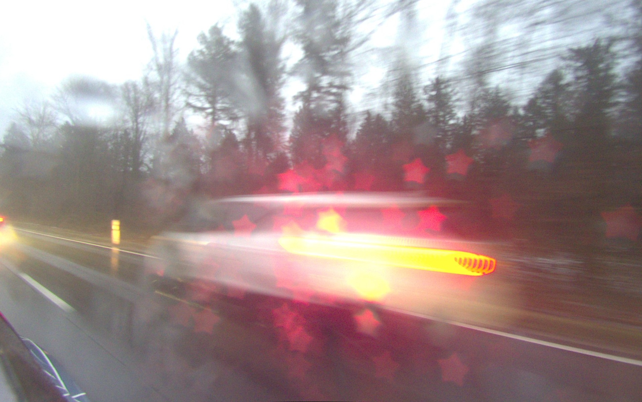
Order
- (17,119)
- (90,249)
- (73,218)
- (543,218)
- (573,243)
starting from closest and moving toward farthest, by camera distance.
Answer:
(573,243), (543,218), (90,249), (73,218), (17,119)

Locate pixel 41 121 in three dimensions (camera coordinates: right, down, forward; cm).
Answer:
(-4533, -1261, 5509)

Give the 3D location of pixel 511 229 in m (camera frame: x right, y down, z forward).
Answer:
(1.38, 0.20, 2.35)

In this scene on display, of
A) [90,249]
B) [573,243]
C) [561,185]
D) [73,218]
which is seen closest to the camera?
[573,243]

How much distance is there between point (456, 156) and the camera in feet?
9.04

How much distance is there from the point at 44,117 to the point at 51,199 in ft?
89.1

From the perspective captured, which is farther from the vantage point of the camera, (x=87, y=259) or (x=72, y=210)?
(x=72, y=210)

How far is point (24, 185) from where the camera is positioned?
57098 mm

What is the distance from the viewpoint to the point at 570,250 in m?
2.12

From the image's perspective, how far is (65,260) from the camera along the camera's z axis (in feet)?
32.0

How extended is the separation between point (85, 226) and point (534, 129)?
37247 mm

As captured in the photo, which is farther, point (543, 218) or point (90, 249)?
point (90, 249)

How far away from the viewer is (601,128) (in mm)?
9307

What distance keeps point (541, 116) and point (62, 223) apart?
45.1m

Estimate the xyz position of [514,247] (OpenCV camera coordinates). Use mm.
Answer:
(1350, 313, 2269)

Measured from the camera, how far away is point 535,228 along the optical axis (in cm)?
228

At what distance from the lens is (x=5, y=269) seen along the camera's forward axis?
8.14 m

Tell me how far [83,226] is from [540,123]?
37665mm

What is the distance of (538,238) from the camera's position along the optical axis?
224 cm

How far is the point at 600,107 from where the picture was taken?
920 cm

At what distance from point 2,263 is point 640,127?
1737 centimetres

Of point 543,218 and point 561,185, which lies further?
point 561,185

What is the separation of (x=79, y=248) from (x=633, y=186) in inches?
762
